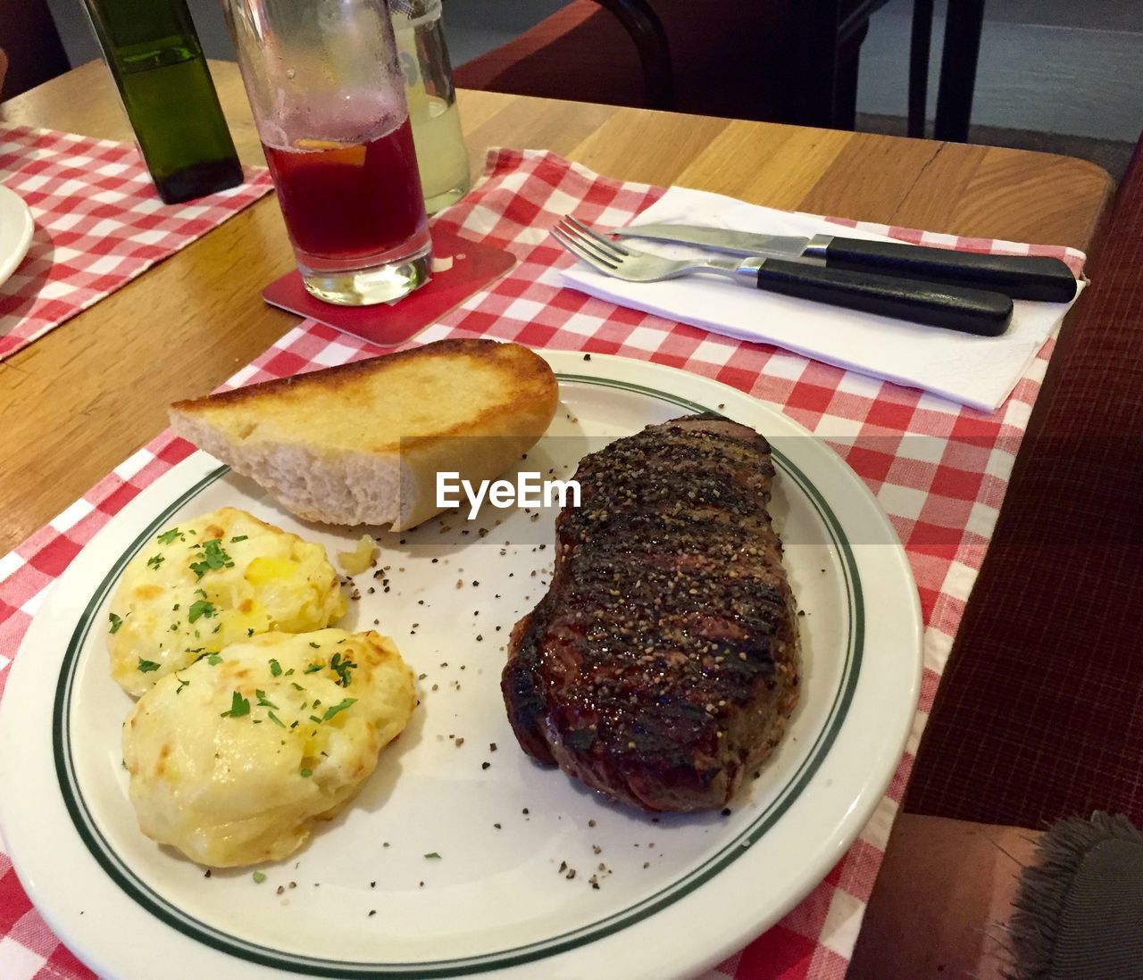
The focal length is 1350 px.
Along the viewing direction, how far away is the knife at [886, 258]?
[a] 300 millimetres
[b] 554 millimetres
[b]
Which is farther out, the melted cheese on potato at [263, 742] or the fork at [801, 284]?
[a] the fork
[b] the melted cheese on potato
[a]
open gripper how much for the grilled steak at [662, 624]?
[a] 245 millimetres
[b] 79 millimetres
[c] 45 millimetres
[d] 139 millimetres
[b]
